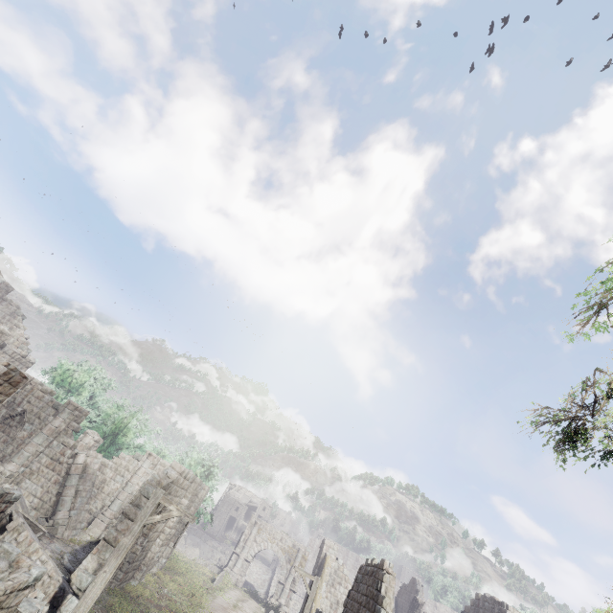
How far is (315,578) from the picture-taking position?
16.9 meters

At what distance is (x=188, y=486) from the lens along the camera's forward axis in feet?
64.6

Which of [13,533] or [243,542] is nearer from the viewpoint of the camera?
[13,533]

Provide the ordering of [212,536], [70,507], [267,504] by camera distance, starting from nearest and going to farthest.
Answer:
[70,507], [212,536], [267,504]

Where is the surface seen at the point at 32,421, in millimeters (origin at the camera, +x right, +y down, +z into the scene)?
(-19025, 8002, 21250)

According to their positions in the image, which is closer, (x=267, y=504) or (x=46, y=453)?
(x=46, y=453)

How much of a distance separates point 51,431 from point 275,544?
26.9 m

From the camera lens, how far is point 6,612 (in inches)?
284

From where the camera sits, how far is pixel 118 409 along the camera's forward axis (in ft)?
103

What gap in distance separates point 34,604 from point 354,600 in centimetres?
1466

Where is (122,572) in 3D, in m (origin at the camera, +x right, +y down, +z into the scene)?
(-9.32, 13.44, 15.50)

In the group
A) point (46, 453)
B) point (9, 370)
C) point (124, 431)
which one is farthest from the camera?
point (124, 431)

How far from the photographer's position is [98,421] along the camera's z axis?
100ft

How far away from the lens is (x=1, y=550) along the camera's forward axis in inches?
310

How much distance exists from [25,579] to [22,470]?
16.9 m

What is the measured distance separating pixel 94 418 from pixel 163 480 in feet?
70.3

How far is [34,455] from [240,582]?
25373 millimetres

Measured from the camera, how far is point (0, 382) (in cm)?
965

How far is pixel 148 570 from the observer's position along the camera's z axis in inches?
797

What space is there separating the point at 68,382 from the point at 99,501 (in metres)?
18.3

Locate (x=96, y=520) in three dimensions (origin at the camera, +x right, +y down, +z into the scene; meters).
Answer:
(-15.12, 15.40, 22.05)

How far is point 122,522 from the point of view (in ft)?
43.7

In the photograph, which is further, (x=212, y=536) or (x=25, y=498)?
(x=212, y=536)
